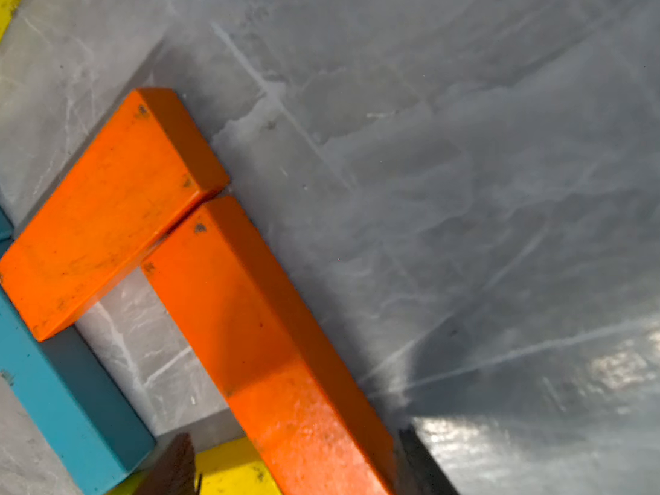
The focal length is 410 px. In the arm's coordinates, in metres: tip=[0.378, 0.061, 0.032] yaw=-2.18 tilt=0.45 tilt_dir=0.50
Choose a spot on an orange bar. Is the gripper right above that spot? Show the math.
Orange bar: at (269, 373)
Going straight down, the gripper lands at: (311, 434)
Offset right in the image ≈ -0.012 m
Offset up in the image ≈ 0.014 m
Image right, in the arm's axes = (cos(yaw), sin(yaw)) = (cos(-2.18), sin(-2.18)) = (-0.572, -0.820)
Image up, in the arm's axes = (-sin(yaw), cos(yaw)) = (0.820, -0.572)
Move = offset right × image right + offset up × image up = -0.012 × (-0.572, -0.820) + 0.014 × (0.820, -0.572) = (0.018, 0.002) m
Goal = tip + move = (0.378, 0.061) + (0.018, 0.002) = (0.396, 0.063) m
Distance to move = √(0.018² + 0.002²) = 0.018 m
Lined up (within 0.02 m)? 0.018 < 0.02, so yes
